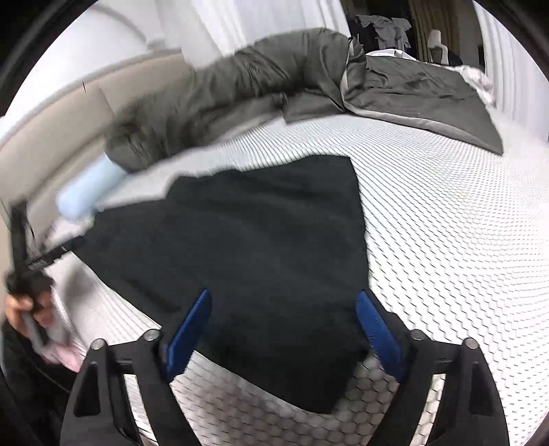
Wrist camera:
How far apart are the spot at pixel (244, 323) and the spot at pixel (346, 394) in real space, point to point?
My estimate is 0.095 m.
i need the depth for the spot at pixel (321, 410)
Depth: 0.105 m.
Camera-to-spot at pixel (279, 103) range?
The depth is 0.615 m.
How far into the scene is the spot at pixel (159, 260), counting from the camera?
The spot at pixel (159, 260) sits about 0.216 m away.
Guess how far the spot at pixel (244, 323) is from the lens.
The depth is 0.153 m.
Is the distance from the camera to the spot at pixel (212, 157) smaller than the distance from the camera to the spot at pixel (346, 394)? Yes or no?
no
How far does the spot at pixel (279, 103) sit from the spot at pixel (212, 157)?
Roughly 0.316 m.
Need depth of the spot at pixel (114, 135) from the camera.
The camera is 0.611 m from the spot at pixel (114, 135).
